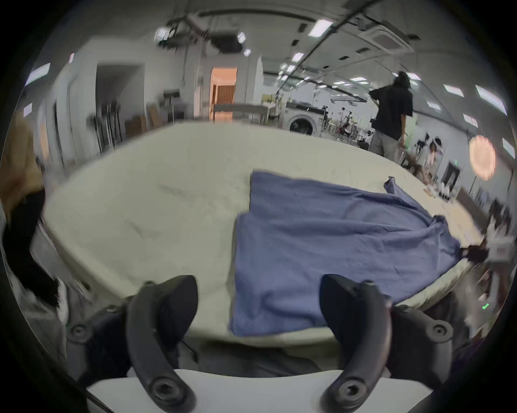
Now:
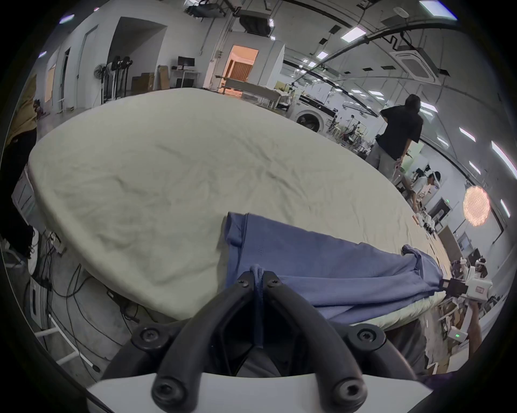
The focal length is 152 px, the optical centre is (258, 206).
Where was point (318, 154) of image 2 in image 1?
[314, 158]
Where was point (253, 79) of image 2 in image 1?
[239, 98]
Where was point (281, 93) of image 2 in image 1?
[268, 105]
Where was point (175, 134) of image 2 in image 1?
[175, 173]
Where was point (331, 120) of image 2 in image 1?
[322, 118]
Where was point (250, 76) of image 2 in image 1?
[236, 95]
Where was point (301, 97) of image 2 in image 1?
[288, 104]
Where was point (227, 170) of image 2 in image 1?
[227, 197]
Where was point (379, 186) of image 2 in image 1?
[383, 172]
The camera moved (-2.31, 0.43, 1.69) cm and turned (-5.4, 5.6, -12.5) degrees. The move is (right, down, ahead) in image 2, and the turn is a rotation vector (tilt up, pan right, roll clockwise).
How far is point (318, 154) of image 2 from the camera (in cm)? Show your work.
Match in image 1: (314, 158)
Lens distortion: small
Corrected for the turn = (314, 158) rotated by (5.4, -5.6, 12.5) degrees = (310, 156)
Disparity in x = 310 − 318 = -8 px, too small to triangulate
Depth by eye ≈ 52.2 cm
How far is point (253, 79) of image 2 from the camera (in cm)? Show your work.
Match in image 1: (239, 98)
Lens distortion: too large to triangulate
Depth by eye ≈ 495.3 cm
